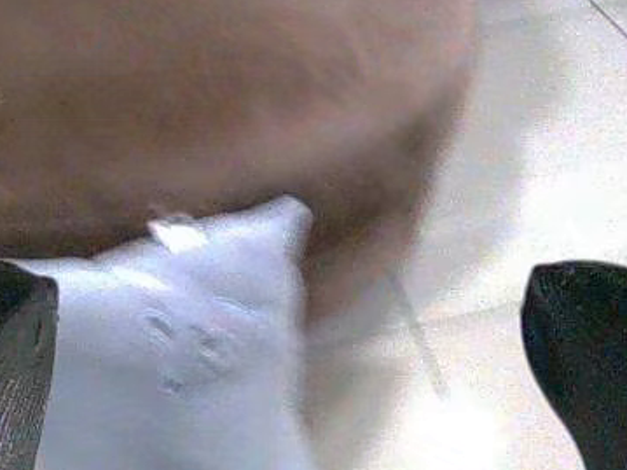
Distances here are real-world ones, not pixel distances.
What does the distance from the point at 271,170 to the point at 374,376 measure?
377 mm

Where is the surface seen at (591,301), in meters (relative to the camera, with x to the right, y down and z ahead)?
(0.034, 0.008, 0.090)

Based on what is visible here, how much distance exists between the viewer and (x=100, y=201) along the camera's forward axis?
534mm

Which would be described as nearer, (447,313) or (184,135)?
(184,135)

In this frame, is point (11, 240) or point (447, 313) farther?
point (447, 313)

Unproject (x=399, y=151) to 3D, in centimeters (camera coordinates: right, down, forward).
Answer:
(7.6, -7.6, 64.9)

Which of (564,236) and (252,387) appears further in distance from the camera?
(564,236)

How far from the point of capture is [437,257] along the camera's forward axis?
96.9 cm

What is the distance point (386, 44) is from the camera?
2.093 ft

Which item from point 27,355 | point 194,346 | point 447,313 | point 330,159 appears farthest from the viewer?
point 447,313

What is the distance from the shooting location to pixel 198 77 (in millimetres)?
580

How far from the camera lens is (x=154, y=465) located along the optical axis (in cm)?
54.9

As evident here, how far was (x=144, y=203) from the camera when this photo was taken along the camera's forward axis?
1.774 feet

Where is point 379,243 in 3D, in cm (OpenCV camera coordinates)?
(6.8, 0.9, 74.8)

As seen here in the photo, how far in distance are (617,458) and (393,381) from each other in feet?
2.57

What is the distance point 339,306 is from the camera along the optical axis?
0.80m

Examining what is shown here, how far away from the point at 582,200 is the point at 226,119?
0.65 meters

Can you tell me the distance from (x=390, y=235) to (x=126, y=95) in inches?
12.82

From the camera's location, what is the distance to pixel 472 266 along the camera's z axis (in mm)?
959

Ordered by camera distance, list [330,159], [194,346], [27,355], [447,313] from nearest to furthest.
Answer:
[27,355]
[194,346]
[330,159]
[447,313]

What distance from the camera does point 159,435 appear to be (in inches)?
21.06

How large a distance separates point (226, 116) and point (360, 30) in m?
0.16

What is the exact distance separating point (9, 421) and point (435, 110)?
61.8cm
